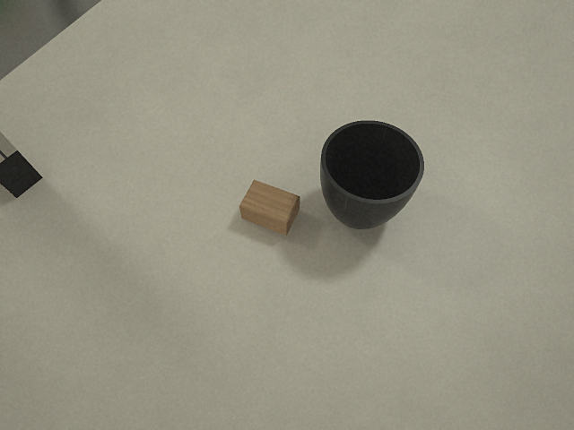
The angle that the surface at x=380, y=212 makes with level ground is 87 deg.
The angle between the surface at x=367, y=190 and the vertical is 89 deg.
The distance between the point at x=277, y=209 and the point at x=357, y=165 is 7 cm.
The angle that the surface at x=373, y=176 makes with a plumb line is 22 deg.
